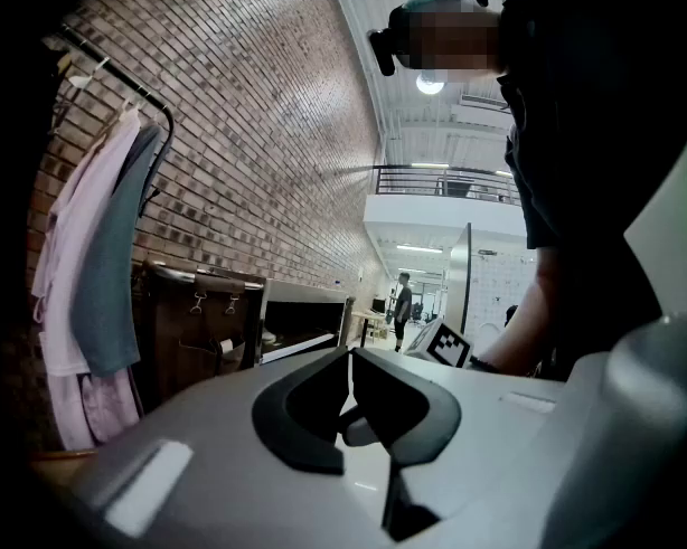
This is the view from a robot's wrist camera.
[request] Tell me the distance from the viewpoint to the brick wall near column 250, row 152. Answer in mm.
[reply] 810 millimeters
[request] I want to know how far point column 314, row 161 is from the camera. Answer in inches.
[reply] 57.2 inches
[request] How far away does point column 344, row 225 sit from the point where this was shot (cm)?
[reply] 237.6 centimeters
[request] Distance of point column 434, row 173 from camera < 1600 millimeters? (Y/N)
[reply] N
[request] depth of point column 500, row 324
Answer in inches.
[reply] 62.6 inches
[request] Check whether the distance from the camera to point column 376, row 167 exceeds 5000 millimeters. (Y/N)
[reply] N
